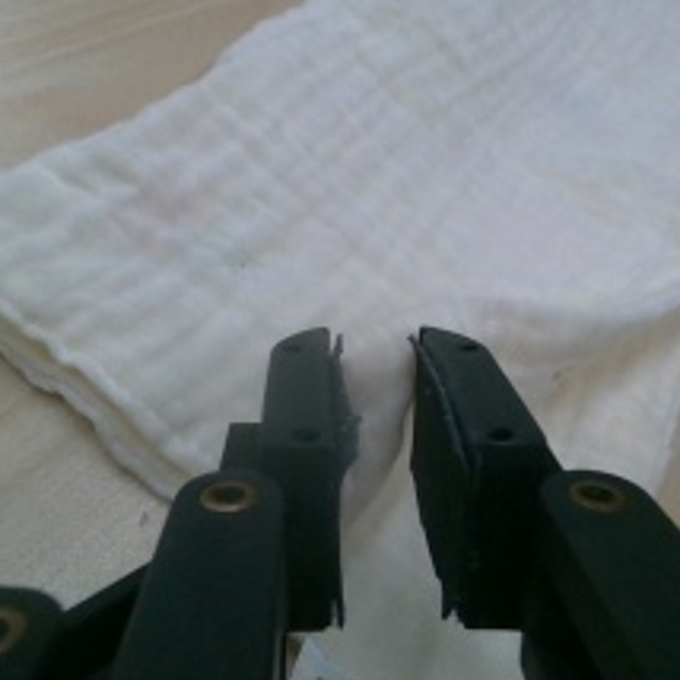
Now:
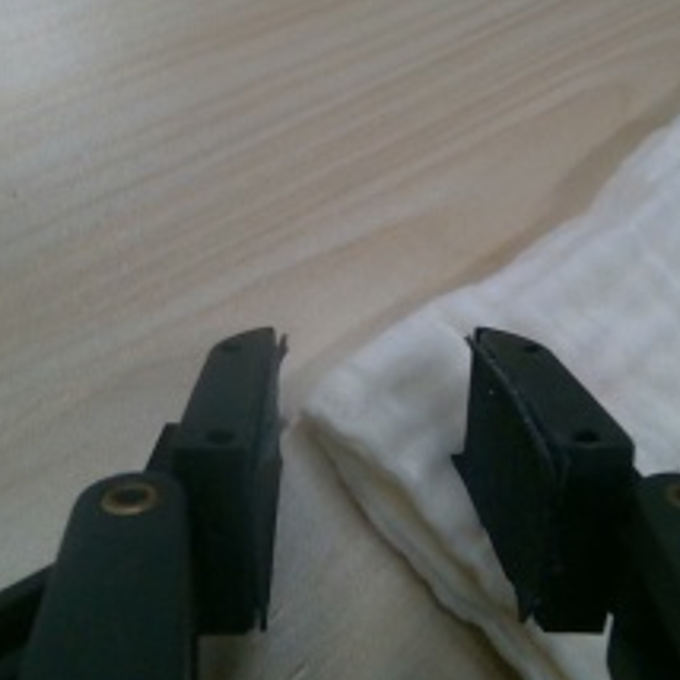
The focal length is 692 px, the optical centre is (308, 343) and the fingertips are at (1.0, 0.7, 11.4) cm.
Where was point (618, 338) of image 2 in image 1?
[192, 166]
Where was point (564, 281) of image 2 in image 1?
[143, 126]
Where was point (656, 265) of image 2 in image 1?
[226, 113]
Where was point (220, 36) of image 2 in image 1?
out of view
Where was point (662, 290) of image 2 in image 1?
[232, 132]
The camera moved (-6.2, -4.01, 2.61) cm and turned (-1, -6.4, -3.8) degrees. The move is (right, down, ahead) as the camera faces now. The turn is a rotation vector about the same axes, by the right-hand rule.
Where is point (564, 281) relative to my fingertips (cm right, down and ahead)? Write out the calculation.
Same point in image 1: (143, 126)
Lens distortion: small
Without the rotation = (143, 126) rotated by (1, 6.4, 3.8) degrees = (237, 109)
Shift in x = 237 - 564 = -327 px
Pixels from centre = 237 - 308 = -71 px
Depth = (focal length * move right - pixels from centre * move ahead) / shift = (692 * (-6.2) - (-71) * 2.61) / (-327) = (-4290.4 - (-185.31)) / (-327) = -4105.09 / (-327) = 12.6 cm
Right of the camera = (x - centre x) * depth / focal length = (564 - 308) * 12.6 / 692 = 4.7 cm
Down from the camera = (y - centre y) * depth / focal length = (281 - 343) * 12.6 / 692 = -1.1 cm
Offset = (right, down, depth) - fingertips = (4.7, -1.1, 12.6) - (1.0, 0.7, 11.4) = (3.7, -1.8, 1.2) cm
Between the fingers? no
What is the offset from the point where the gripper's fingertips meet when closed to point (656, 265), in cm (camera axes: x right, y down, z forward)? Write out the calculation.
Same point in image 1: (226, 113)
Lens distortion: small
Without the rotation = (226, 113) rotated by (1, 6.4, 3.8) degrees = (319, 98)
Shift in x = 319 - 656 = -337 px
Pixels from centre = 319 - 308 = 11 px
Depth = (focal length * move right - pixels from centre * move ahead) / shift = (692 * (-6.2) - 11 * 2.61) / (-337) = (-4290.4 - 28.71) / (-337) = -4319.11 / (-337) = 12.8 cm
Right of the camera = (x - centre x) * depth / focal length = (656 - 308) * 12.8 / 692 = 6.4 cm
Down from the camera = (y - centre y) * depth / focal length = (265 - 343) * 12.8 / 692 = -1.4 cm
Offset = (right, down, depth) - fingertips = (6.4, -1.4, 12.8) - (1.0, 0.7, 11.4) = (5.4, -2.1, 1.4) cm
Between the fingers? no
